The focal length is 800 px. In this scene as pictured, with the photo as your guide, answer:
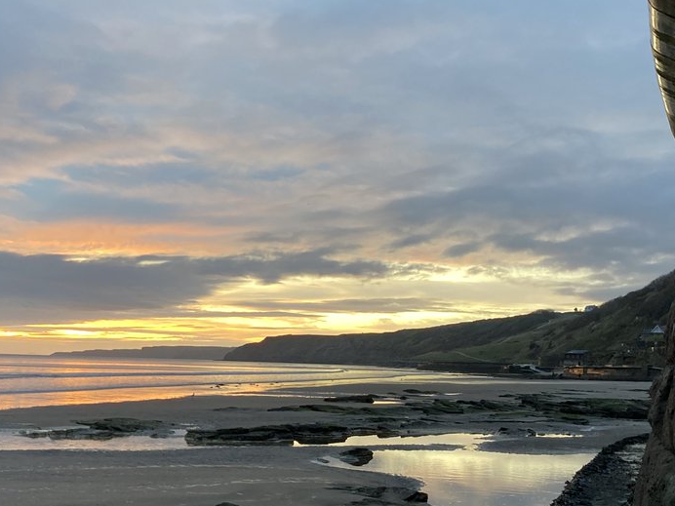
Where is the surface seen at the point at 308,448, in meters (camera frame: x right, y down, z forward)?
(-0.76, 5.14, 20.61)

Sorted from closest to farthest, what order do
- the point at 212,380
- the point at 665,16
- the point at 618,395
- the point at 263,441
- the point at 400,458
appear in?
1. the point at 665,16
2. the point at 400,458
3. the point at 263,441
4. the point at 618,395
5. the point at 212,380

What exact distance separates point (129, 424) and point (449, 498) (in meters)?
15.7

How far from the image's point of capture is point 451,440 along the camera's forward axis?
2326 cm

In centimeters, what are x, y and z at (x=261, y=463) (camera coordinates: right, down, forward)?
(-167, 466, 1732)

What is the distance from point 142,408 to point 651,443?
98.2ft

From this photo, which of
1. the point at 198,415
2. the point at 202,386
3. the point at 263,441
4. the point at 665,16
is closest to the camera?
the point at 665,16

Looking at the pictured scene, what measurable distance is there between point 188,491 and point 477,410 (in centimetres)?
2349

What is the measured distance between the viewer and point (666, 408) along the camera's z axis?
21.8 feet

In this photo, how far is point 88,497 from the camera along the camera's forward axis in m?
12.3

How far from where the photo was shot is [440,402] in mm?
37842

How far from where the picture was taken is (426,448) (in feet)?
68.7

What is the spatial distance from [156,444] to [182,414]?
398 inches

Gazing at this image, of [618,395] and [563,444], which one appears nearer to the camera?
[563,444]

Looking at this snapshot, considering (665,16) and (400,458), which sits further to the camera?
(400,458)

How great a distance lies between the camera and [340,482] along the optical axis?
14344mm

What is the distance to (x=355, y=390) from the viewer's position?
5550 cm

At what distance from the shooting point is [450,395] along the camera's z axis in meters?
49.1

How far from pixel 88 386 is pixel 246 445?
136ft

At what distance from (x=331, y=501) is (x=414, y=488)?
203 cm

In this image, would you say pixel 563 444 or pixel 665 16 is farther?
pixel 563 444

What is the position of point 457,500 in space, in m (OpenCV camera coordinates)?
(1.98, 4.09, 12.99)

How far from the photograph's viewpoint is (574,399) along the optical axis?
43.8m
